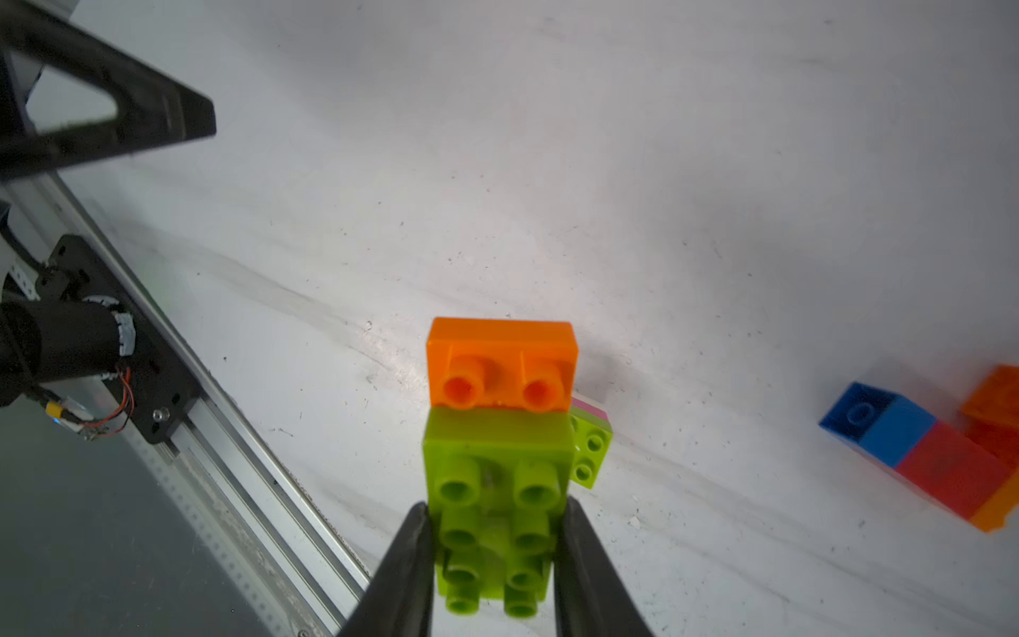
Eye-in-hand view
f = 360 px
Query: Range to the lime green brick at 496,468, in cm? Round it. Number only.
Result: 8
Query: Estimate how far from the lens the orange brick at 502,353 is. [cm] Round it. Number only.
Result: 8
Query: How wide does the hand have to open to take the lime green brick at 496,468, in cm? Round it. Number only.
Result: 3
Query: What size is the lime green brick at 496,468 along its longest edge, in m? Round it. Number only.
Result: 0.05
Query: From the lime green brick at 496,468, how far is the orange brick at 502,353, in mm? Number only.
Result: 24
